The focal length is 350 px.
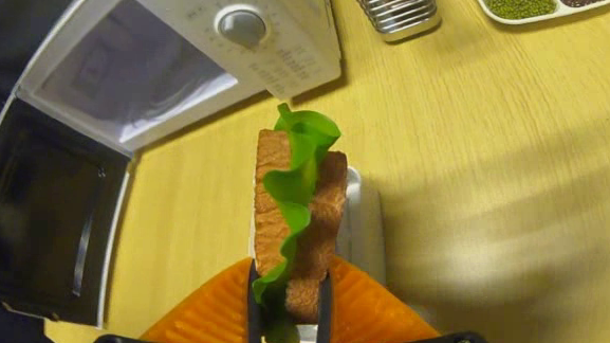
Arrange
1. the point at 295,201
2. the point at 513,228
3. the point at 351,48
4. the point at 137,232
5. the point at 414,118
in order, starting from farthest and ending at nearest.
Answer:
the point at 137,232, the point at 351,48, the point at 414,118, the point at 513,228, the point at 295,201

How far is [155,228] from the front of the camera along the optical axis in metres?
0.443

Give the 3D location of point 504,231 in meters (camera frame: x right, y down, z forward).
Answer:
(0.144, 0.055, 0.214)

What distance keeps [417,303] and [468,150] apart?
14.1 cm

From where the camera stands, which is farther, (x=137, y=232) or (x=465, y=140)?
(x=137, y=232)

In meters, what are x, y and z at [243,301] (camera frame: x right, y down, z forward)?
(-0.020, 0.051, 0.107)

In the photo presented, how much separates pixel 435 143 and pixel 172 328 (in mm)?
250

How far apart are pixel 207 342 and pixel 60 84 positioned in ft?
1.442

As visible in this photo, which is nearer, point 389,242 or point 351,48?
point 389,242

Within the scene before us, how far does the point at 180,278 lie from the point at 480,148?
1.189ft

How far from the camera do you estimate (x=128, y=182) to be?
1.725 ft

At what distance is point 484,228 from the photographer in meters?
0.223

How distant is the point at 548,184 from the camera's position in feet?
0.672

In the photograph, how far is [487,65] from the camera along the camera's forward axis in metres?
0.264

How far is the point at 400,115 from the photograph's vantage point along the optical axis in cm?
30.0

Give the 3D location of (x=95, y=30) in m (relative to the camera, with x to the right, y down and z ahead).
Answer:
(-0.218, -0.157, 0.272)

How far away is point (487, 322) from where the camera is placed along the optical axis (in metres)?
0.193

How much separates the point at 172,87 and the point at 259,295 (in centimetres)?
37.7

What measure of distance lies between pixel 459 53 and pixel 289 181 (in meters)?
0.263

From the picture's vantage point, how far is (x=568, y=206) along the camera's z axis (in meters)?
0.190

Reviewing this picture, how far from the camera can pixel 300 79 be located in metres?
0.338

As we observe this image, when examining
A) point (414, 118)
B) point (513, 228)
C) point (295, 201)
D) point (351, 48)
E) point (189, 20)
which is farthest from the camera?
point (351, 48)

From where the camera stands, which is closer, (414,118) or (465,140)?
(465,140)
